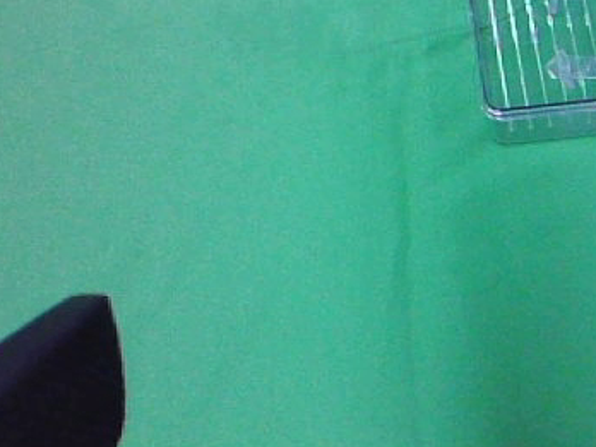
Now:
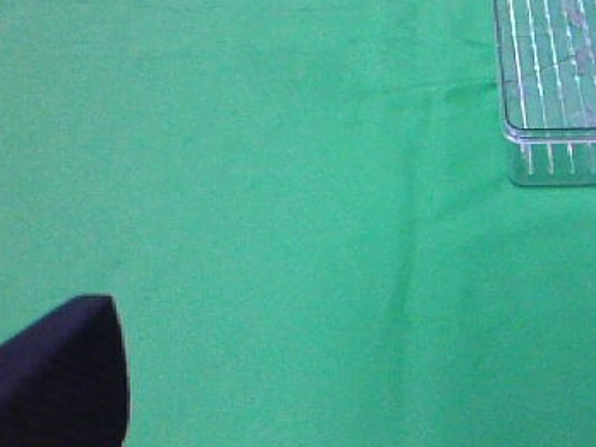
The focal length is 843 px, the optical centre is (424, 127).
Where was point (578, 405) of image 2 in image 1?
[563, 353]
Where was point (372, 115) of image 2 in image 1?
[356, 77]
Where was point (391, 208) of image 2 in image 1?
[384, 175]
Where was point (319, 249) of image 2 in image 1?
[322, 223]
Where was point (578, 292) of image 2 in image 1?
[559, 246]
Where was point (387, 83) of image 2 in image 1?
[367, 39]
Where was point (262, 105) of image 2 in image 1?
[248, 74]
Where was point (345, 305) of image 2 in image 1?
[352, 277]
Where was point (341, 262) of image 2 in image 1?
[344, 235]
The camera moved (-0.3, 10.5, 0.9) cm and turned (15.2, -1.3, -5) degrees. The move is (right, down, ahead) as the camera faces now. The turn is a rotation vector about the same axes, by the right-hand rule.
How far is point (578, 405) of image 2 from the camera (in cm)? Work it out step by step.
In image 1: (563, 353)
Lens distortion: small
With the camera's turn undone = (563, 353) rotated by (-15.2, 1.3, 5) degrees = (567, 633)
Disparity in y = 633 - 405 = 228 px
Pixels from centre = 633 - 127 = 506 px
Depth = (focal length · move down - pixels from centre · move ahead) / disparity = (843 · 10.5 - 506 · 0.9) / 228 = (8851.5 - 455.4) / 228 = 8396.1 / 228 = 36.8 cm
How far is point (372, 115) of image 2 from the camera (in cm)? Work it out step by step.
In image 1: (356, 77)
Lens distortion: small
With the camera's turn undone = (356, 77) rotated by (-15.2, 1.3, 5) degrees = (369, 298)
Disparity in y = 298 - 115 = 183 px
Pixels from centre = 298 - 127 = 171 px
Depth = (focal length · move down - pixels from centre · move ahead) / disparity = (843 · 10.5 - 171 · 0.9) / 183 = (8851.5 - 153.9) / 183 = 8697.6 / 183 = 47.5 cm
